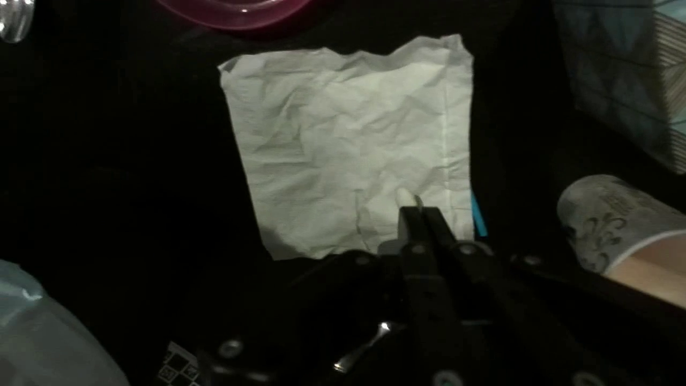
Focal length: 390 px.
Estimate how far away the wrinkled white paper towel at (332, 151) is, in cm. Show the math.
Actual span ≈ 19.9 cm
Edge pixels: (242, 160), (468, 138)
Span in the image = √((468 - 242)² + (160 - 138)²) = 227 px
Depth = focal length · actual span / span in the image = 390 · 19.9 / 227 = 34.2 cm
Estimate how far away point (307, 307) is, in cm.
9.9
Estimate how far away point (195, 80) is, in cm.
33.5
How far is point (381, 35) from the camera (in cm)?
30.2
